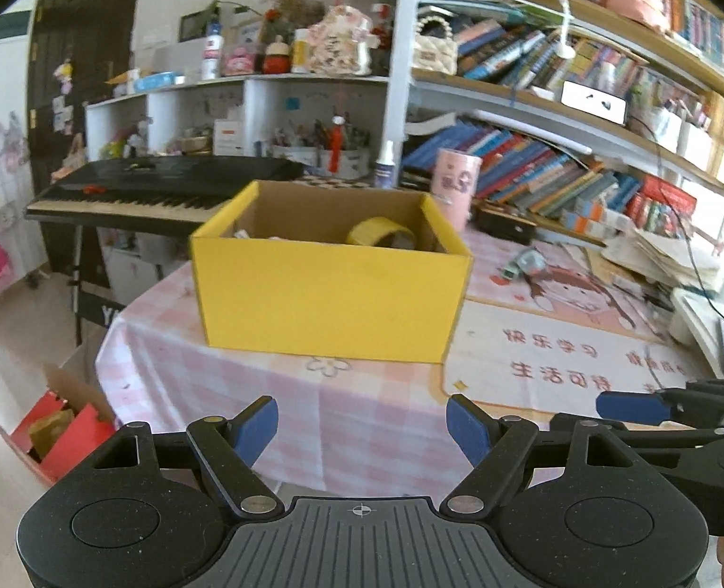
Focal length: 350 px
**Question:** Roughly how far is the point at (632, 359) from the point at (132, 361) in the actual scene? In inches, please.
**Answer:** 26.8in

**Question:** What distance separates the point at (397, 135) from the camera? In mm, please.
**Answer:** 747mm

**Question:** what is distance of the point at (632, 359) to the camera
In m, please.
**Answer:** 0.386m

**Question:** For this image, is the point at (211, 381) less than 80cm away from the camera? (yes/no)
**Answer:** yes

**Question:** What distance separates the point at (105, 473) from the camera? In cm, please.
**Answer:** 5.7cm

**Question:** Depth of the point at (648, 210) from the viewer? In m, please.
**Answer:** 0.734m

